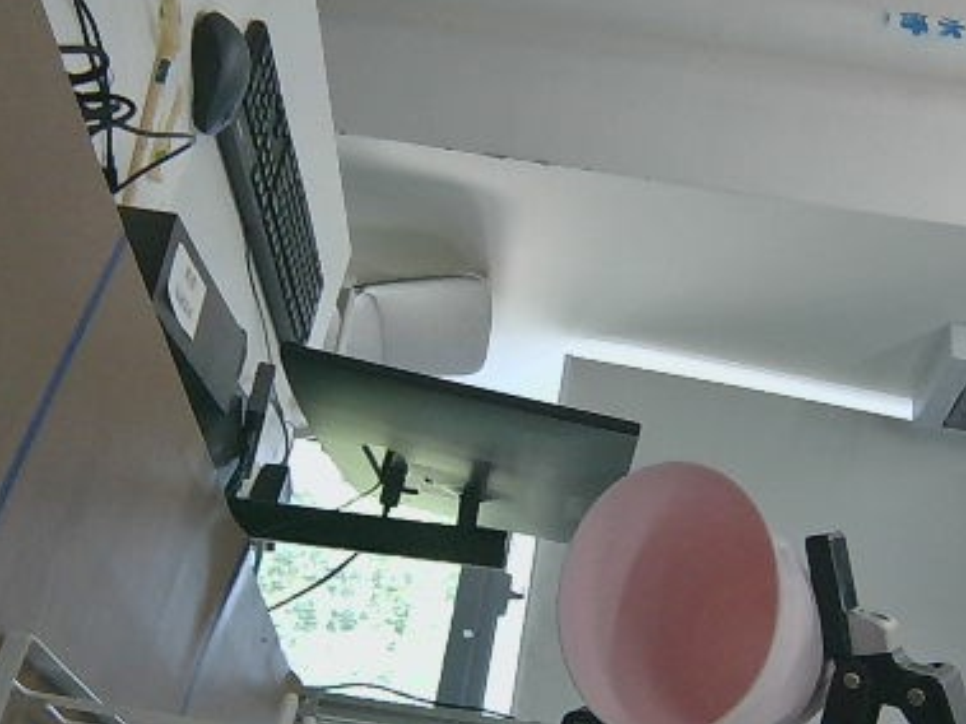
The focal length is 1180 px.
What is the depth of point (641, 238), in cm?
249.1
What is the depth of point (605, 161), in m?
2.348
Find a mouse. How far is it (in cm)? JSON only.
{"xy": [217, 39], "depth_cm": 106.9}
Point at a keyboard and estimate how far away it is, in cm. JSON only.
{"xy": [258, 146], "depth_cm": 122.9}
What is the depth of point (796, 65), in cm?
246.7
